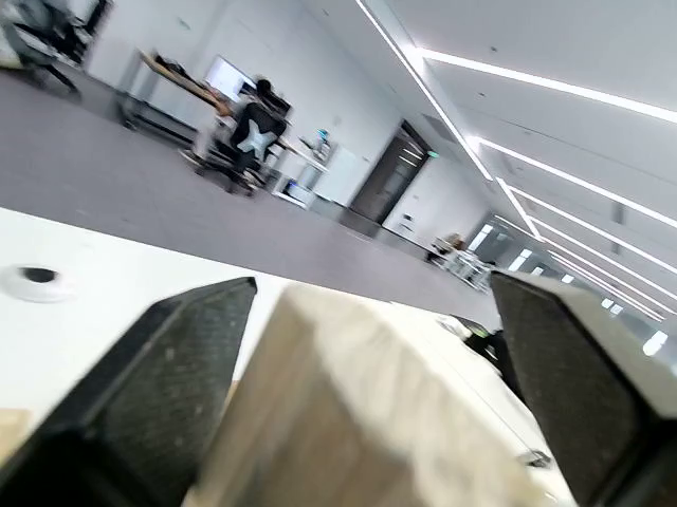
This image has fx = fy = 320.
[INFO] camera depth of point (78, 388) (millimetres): 48
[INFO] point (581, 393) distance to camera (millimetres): 59
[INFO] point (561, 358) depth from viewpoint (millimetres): 65
